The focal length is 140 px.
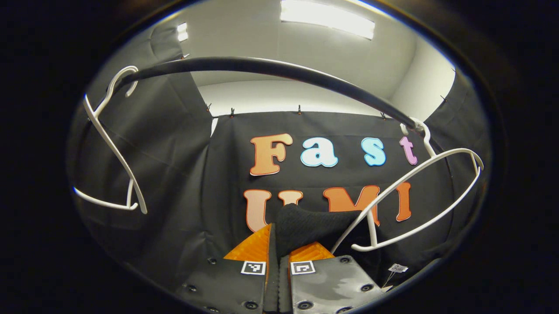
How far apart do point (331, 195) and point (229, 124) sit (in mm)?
851

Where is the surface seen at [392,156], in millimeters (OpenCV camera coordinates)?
(803, -17, 736)

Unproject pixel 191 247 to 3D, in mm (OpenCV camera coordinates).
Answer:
(-472, 548, 496)

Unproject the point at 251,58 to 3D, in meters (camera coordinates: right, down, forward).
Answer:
(-0.022, -0.095, 0.086)

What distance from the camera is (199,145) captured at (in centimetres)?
76.5

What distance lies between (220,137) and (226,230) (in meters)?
0.68

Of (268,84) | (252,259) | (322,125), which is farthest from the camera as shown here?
(268,84)

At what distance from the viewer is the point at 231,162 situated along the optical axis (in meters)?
0.82

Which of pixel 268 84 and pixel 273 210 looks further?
pixel 268 84

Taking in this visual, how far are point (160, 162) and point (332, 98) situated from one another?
5.321 ft

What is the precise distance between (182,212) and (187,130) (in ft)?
1.66

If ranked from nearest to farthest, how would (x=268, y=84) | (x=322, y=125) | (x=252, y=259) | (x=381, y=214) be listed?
(x=252, y=259) < (x=381, y=214) < (x=322, y=125) < (x=268, y=84)

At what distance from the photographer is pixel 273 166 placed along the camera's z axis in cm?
79.1

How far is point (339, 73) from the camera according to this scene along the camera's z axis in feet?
4.74

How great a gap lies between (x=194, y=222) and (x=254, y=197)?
39.7cm

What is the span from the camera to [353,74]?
1.40 metres

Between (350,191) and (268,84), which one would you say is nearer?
(350,191)

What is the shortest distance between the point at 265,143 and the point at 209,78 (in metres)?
1.51

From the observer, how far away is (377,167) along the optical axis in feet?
2.36

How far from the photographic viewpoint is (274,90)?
1.39m

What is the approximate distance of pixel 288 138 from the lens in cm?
86.0

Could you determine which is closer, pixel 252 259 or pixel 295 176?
pixel 252 259

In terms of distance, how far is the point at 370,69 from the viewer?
1252mm
